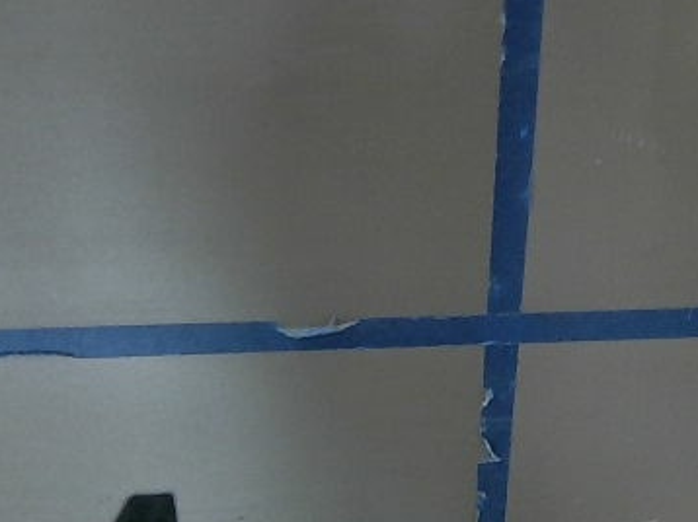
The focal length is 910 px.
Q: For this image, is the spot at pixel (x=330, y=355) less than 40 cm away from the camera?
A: yes
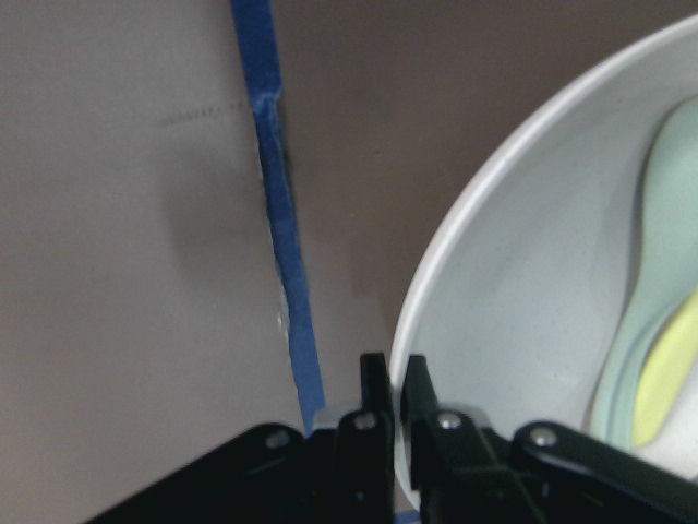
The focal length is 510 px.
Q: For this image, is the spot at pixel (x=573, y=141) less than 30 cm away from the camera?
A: yes
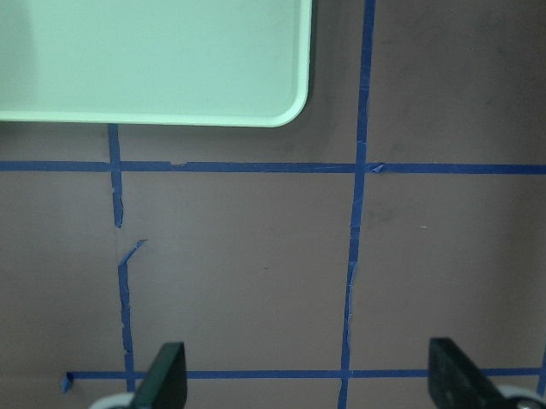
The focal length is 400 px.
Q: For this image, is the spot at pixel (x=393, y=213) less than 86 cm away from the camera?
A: yes
